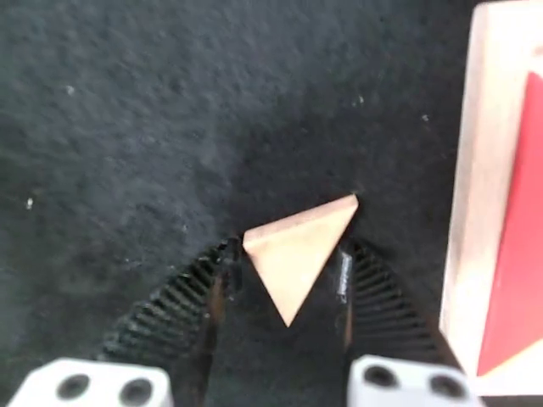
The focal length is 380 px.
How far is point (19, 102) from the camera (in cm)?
11.5
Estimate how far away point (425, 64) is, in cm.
9.9
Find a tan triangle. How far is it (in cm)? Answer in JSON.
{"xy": [289, 249], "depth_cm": 12.2}
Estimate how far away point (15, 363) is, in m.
0.165
